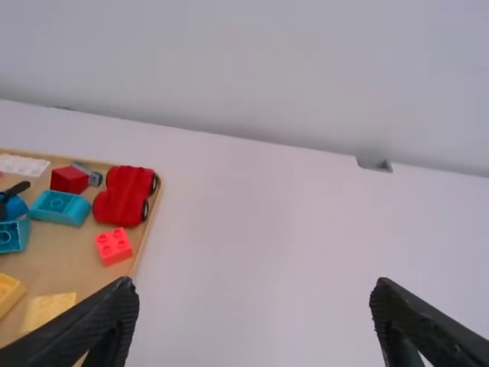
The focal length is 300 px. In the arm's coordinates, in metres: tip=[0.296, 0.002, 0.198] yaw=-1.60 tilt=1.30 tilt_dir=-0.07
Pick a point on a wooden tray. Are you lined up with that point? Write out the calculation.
Wooden tray: pixel (69, 264)
Where the gripper would land if lowered vertically: below the picture
Gap right in the picture: about -0.170 m
Gap up in the picture: about 0.140 m
Picture right, in the arm's axes = (cos(yaw), sin(yaw)) = (cos(-1.60), sin(-1.60)) = (-0.029, -1.000)
Picture up, in the arm's axes = (-sin(yaw), cos(yaw)) = (1.000, -0.029)
Move = gap right * picture right + gap up * picture up = -0.170 * (-0.029, -1.000) + 0.140 * (1.000, -0.029) = (0.145, 0.166) m
New position = tip + move = (0.296, 0.002) + (0.145, 0.166) = (0.441, 0.168) m
Length of the move = sqrt(0.145^2 + 0.166^2) = 0.220 m
Lined up (within 0.02 m)? 0.220 >= 0.02, so no
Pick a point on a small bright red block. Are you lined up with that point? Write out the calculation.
Small bright red block: pixel (115, 245)
Where the gripper would land if lowered vertically: below the picture
Gap right in the picture: about -0.123 m
Gap up in the picture: about 0.156 m
Picture right, in the arm's axes = (cos(yaw), sin(yaw)) = (cos(-1.60), sin(-1.60)) = (-0.029, -1.000)
Picture up, in the arm's axes = (-sin(yaw), cos(yaw)) = (1.000, -0.029)
Move = gap right * picture right + gap up * picture up = -0.123 * (-0.029, -1.000) + 0.156 * (1.000, -0.029) = (0.160, 0.118) m
New position = tip + move = (0.296, 0.002) + (0.160, 0.118) = (0.456, 0.120) m
Length of the move = sqrt(0.160^2 + 0.118^2) = 0.199 m
Lined up (within 0.02 m)? 0.199 >= 0.02, so no
